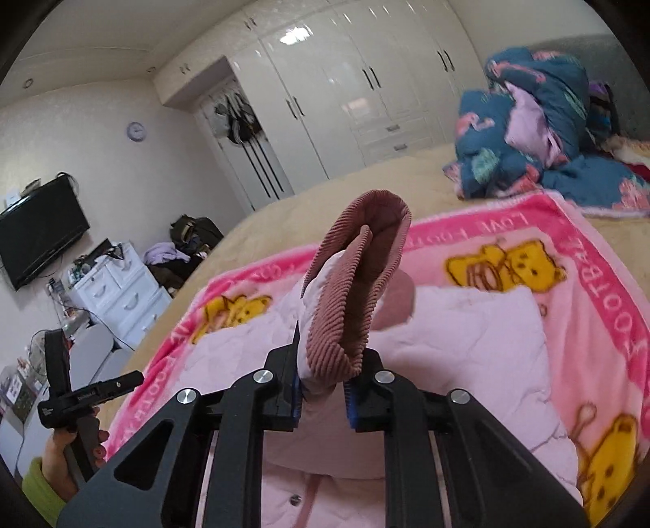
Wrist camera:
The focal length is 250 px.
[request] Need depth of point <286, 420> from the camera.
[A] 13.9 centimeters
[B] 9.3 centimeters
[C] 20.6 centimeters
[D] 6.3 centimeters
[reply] [D]
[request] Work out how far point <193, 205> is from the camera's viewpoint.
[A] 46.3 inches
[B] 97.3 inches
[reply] [B]
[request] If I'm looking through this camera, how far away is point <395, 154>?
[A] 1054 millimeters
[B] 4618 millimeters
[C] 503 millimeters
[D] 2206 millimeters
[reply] [D]
